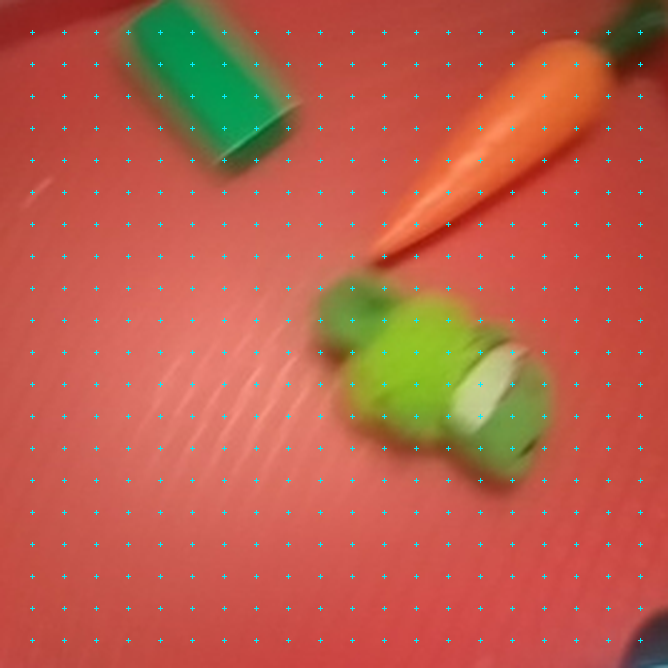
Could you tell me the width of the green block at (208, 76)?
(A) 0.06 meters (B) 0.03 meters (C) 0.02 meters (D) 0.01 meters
B
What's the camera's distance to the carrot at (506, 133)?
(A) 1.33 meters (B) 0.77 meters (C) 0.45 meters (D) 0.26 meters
D
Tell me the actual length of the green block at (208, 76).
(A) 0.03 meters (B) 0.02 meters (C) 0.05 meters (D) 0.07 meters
D
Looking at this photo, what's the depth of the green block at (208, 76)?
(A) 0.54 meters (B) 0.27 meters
B
